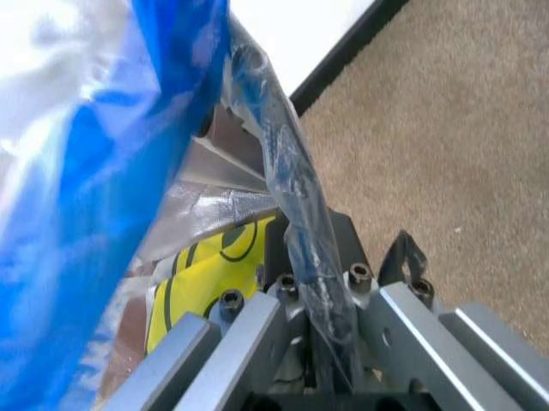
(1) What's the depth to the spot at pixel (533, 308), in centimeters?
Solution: approximately 32.9 centimeters
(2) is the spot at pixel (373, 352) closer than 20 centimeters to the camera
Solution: yes
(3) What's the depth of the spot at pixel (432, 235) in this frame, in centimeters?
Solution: approximately 40.0 centimeters
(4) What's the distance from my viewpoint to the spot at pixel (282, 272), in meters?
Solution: approximately 0.103 meters
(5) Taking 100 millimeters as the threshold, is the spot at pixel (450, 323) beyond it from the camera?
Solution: no
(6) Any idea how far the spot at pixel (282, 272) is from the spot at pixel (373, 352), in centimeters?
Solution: approximately 3.6 centimeters
